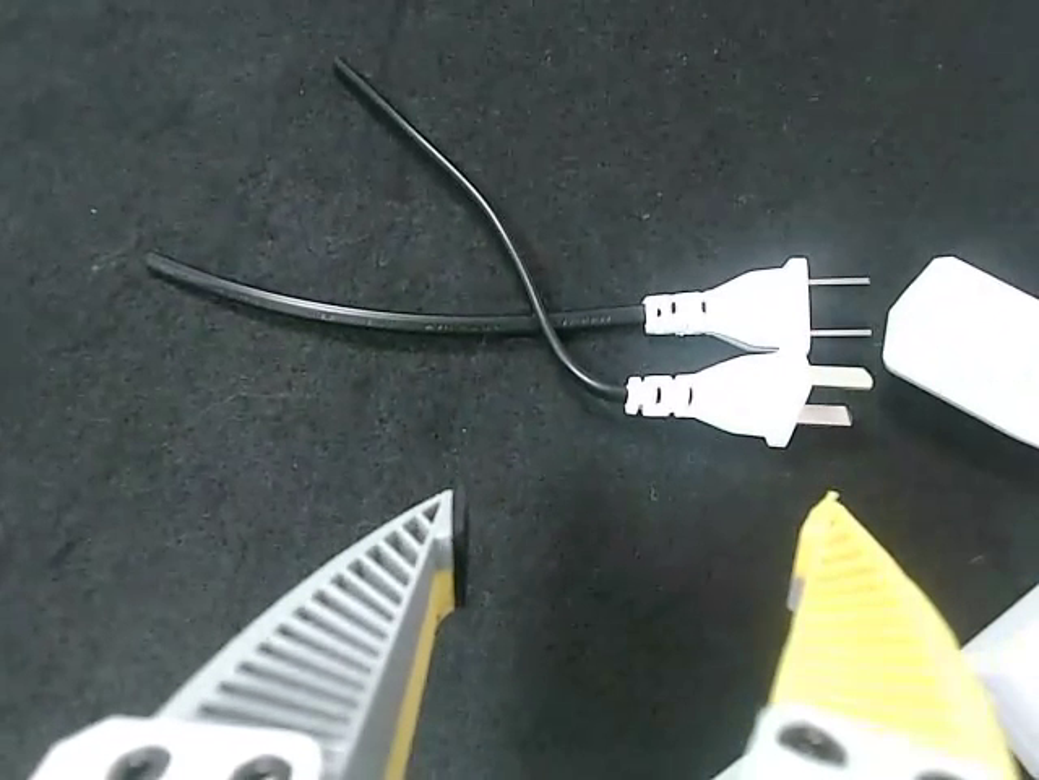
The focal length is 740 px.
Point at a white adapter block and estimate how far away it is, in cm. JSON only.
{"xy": [961, 340], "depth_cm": 16.4}
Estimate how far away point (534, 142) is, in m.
0.20
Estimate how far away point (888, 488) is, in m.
0.17
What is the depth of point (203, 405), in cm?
17.8
